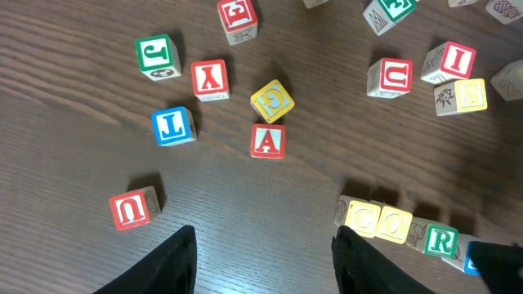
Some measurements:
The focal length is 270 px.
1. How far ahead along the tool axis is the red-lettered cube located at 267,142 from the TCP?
Roughly 5.8 inches.
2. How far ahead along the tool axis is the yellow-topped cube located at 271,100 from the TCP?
Roughly 6.5 inches.
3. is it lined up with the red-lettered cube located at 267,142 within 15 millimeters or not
No.
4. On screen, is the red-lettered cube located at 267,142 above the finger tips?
Yes.
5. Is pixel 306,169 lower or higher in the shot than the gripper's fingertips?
Higher.
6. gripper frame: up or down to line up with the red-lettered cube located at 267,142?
Down.
